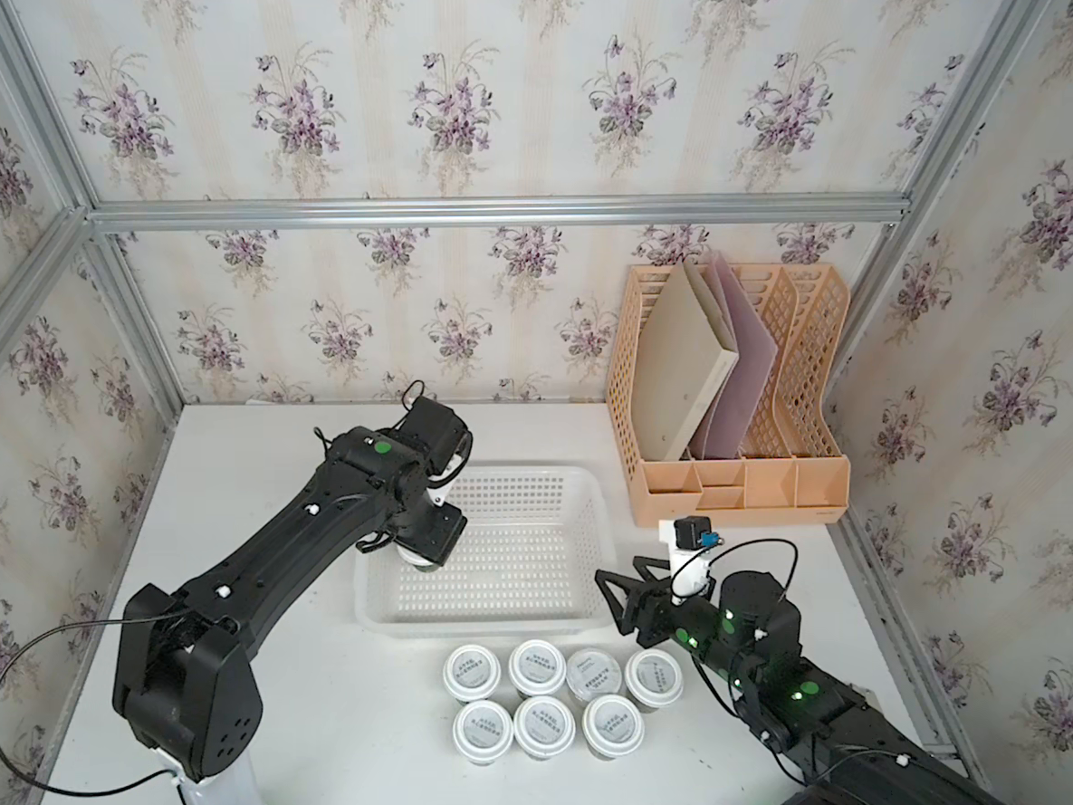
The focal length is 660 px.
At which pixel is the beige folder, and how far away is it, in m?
(686, 330), 0.959 m
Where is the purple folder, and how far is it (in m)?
(722, 426), 1.054 m
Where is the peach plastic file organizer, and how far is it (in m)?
(718, 376), 0.901 m
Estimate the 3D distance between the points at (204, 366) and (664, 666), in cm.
93.1
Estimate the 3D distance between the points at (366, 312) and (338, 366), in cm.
13.1
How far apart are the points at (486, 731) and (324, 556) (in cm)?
37.5
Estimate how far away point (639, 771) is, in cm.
82.5
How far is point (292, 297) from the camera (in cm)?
111.3
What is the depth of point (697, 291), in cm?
96.8
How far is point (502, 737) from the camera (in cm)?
77.4
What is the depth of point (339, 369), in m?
1.22
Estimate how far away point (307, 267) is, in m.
1.06
